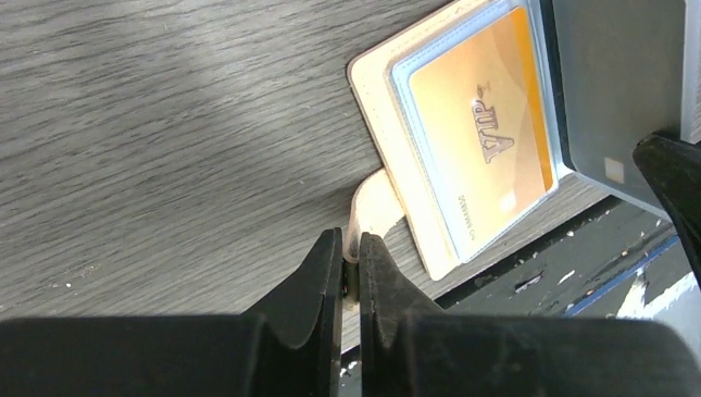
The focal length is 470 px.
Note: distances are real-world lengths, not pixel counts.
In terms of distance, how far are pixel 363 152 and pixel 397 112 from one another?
18 millimetres

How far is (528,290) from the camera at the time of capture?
0.252m

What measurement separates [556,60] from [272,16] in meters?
0.112

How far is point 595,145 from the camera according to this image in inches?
7.32

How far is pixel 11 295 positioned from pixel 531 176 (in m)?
0.186

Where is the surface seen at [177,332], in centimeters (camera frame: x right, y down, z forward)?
(-1.2, 1.0, 3.4)

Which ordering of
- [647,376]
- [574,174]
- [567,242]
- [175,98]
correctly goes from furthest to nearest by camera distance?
[567,242] → [574,174] → [175,98] → [647,376]

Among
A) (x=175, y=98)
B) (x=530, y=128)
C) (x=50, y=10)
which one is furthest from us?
(x=530, y=128)

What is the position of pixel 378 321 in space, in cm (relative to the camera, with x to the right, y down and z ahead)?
(0.5, 2.0, 7.8)

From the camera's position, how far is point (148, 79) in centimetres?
12.1

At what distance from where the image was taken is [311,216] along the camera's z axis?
16.2cm

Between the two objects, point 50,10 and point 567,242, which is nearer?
point 50,10

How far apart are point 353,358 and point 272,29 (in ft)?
0.451

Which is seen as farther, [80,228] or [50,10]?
[80,228]

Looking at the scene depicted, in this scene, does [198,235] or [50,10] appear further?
[198,235]

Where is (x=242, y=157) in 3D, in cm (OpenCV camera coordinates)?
(-3.2, -1.2, 14.2)

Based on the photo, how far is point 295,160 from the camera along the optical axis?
0.151 meters

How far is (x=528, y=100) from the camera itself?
18.1cm

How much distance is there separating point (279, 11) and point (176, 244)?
75mm

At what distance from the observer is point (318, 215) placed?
6.45 inches

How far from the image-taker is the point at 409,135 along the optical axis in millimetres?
163

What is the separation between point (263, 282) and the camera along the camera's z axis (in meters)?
0.163

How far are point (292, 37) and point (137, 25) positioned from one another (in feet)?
0.136
